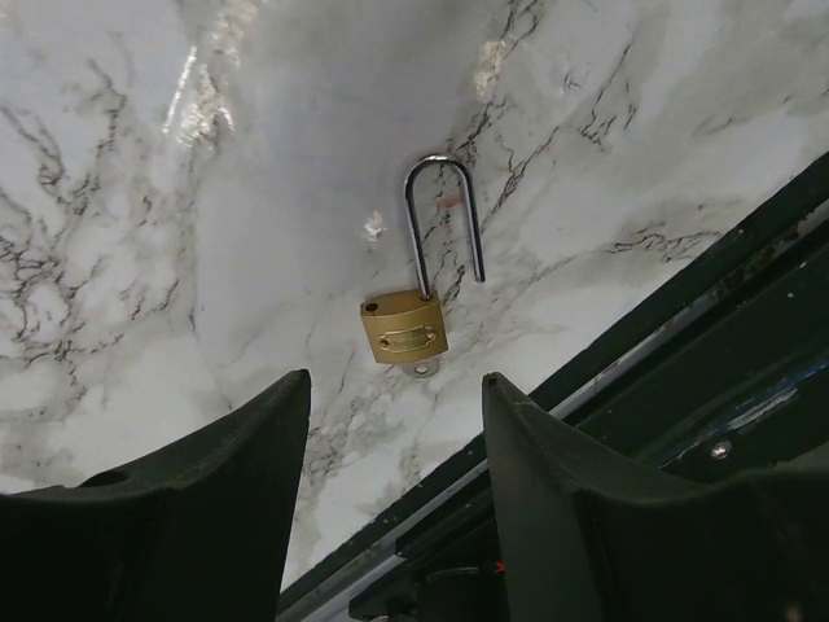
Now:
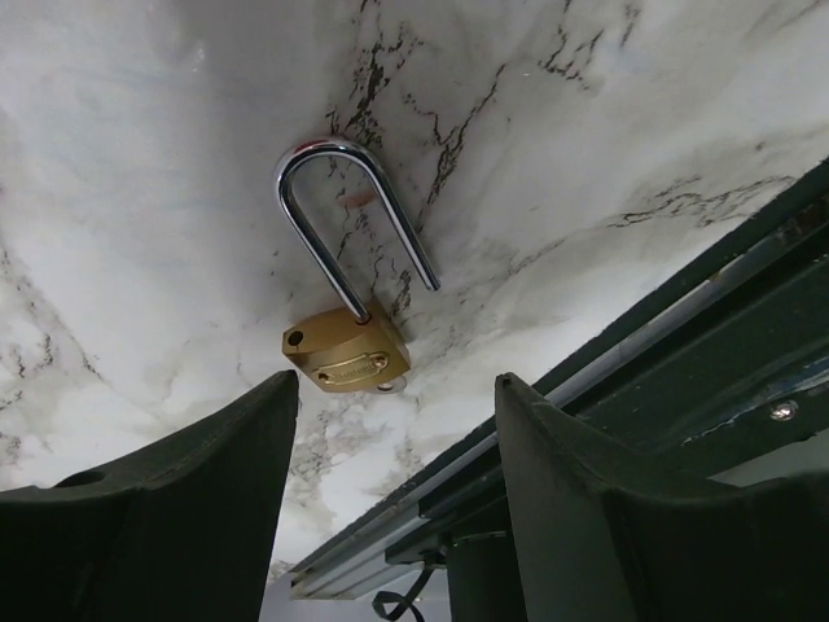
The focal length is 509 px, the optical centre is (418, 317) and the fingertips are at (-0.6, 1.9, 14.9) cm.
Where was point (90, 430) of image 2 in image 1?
[152, 389]
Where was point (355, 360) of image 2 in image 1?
[414, 330]
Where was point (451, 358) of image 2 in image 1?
[474, 354]
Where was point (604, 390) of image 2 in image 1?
[582, 414]
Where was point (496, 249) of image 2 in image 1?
[528, 257]
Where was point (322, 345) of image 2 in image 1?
[393, 312]
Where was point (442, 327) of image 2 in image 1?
[474, 321]
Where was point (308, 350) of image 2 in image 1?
[382, 315]
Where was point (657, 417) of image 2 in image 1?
[621, 448]
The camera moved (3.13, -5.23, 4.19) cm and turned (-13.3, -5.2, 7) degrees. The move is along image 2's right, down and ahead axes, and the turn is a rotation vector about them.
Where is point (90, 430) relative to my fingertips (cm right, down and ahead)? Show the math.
Match in image 1: (152, 389)
Lens distortion: small
Corrected for the turn = (152, 389) rotated by (13.3, 5.2, -7) degrees = (214, 297)
Disparity in y = 297 − 430 = -133 px
Pixels from centre = 297 − 317 = -20 px
Depth = (focal length × move down − pixels from centre × move ahead) ÷ disparity = (509 × (-5.23) − (-20) × 4.19) ÷ (-133) = (-2662.07 − (-83.8)) ÷ (-133) = -2578.27 ÷ (-133) = 19.4 cm
Right of the camera ≈ -12.7 cm
Down from the camera ≈ 4.4 cm
Offset = (right, down, depth) − fingertips = (-12.7, 4.4, 19.4) − (-0.6, 1.9, 14.9) = (-12.1, 2.5, 4.5) cm
Between the fingers? no
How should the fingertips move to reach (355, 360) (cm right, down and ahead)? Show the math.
Match in image 1: (414, 330)
Lens distortion: small
Corrected for the turn = (414, 330) rotated by (13.3, 5.2, -7) degrees = (455, 208)
Disparity in y = 208 − 360 = -152 px
Pixels from centre = 208 − 317 = -109 px
Depth = (focal length × move down − pixels from centre × move ahead) ÷ disparity = (509 × (-5.23) − (-109) × 4.19) ÷ (-152) = (-2662.07 − (-456.71)) ÷ (-152) = -2205.36 ÷ (-152) = 14.5 cm
Right of the camera = (x − centre x) × depth ÷ focal length = (355 − 418) × 14.5 ÷ 509 = -1.8 cm
Down from the camera = (y − centre y) × depth ÷ focal length = (360 − 317) × 14.5 ÷ 509 = 1.2 cm
Offset = (right, down, depth) − fingertips = (-1.8, 1.2, 14.5) − (-0.6, 1.9, 14.9) = (-1.2, -0.7, -0.4) cm
Between the fingers? yes
